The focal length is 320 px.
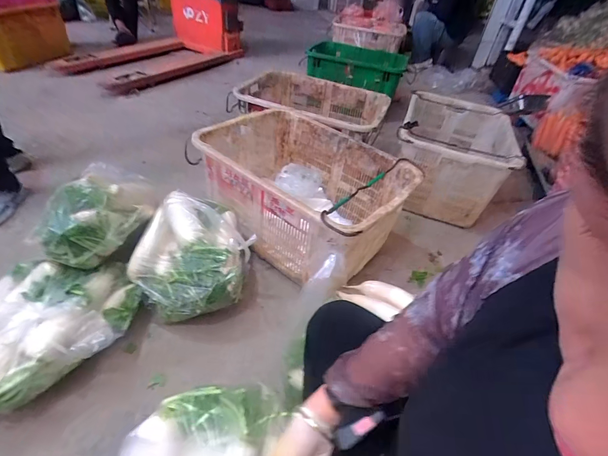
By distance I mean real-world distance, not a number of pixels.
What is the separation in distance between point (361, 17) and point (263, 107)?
148.5cm

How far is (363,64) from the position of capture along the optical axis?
1735mm

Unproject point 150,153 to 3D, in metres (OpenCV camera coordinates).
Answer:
(-0.688, -0.331, 1.412)

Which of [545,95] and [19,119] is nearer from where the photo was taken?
[19,119]

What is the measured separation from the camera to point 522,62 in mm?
1977

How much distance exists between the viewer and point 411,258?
120.0 cm

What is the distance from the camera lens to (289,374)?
69.9cm

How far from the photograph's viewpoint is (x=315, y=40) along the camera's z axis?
91.34 inches

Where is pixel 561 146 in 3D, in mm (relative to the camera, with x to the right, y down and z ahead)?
(1228, -391, 1504)

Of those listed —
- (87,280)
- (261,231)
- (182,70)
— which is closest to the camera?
(87,280)

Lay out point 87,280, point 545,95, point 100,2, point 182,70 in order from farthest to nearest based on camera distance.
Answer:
point 100,2 > point 182,70 > point 545,95 > point 87,280

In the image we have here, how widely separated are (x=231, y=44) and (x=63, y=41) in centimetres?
95.4

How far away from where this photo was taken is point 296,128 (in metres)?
1.25

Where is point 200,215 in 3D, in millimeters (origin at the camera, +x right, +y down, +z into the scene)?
(-295, -34, 903)

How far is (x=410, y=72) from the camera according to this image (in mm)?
2494

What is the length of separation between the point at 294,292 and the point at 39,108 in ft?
5.20

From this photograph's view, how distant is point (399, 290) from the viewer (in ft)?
3.00

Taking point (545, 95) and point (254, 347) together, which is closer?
point (254, 347)

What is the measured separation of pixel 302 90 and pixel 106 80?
1198mm

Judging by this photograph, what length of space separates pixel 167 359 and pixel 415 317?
70.3 centimetres

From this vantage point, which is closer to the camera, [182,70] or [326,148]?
[326,148]

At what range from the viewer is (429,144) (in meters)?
1.18

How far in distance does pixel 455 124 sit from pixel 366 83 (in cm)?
59.2
